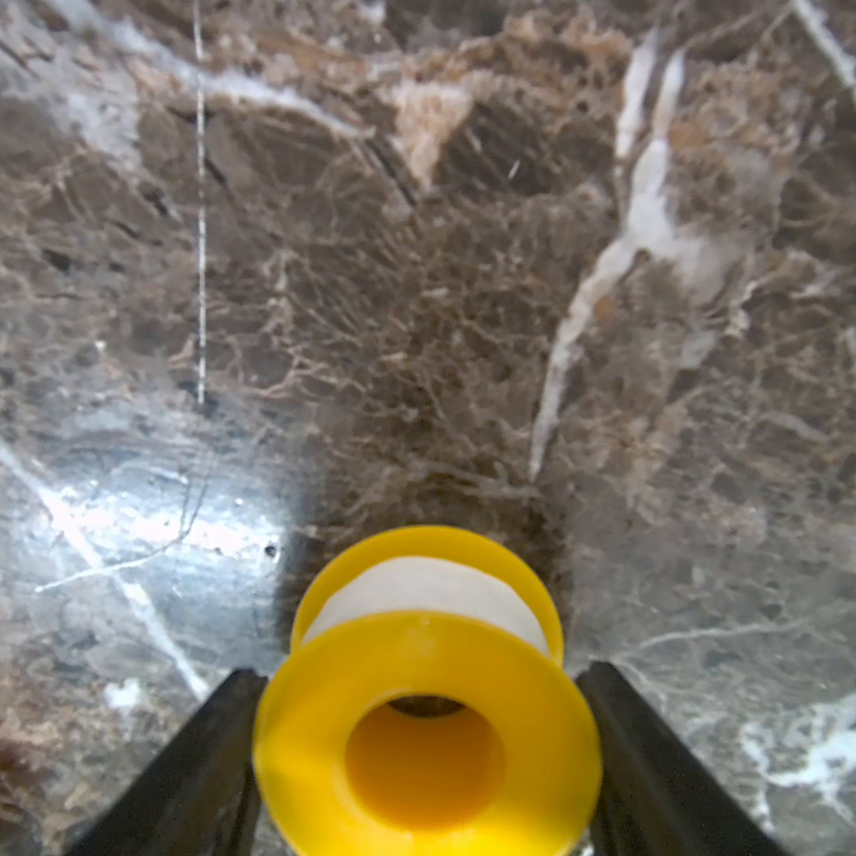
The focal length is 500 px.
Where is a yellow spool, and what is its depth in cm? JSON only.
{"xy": [480, 779], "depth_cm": 8.9}
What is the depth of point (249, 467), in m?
0.097
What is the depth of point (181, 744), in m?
0.072
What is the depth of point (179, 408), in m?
0.094
